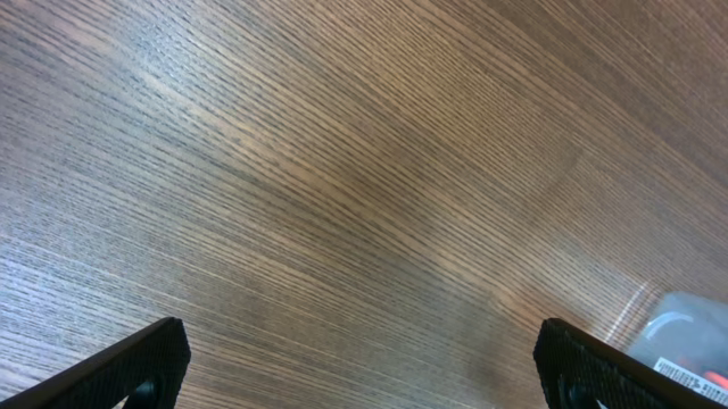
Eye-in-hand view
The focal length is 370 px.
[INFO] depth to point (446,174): 184 mm.
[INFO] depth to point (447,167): 184 mm.
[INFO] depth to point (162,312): 162 mm.
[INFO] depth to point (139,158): 150 mm.
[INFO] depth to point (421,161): 180 mm.
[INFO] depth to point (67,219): 147 mm.
